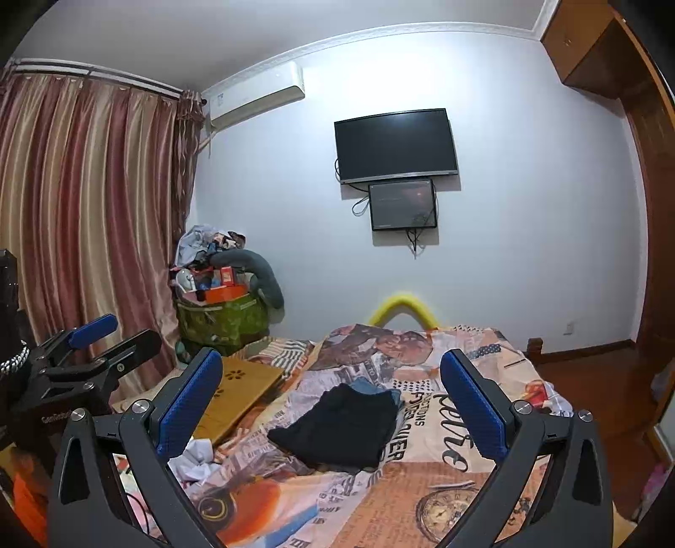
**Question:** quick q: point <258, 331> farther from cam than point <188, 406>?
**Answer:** yes

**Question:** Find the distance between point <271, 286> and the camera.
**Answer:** 1.74m

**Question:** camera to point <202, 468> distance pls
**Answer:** 0.46m

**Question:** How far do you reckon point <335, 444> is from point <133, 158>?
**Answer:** 2.06m

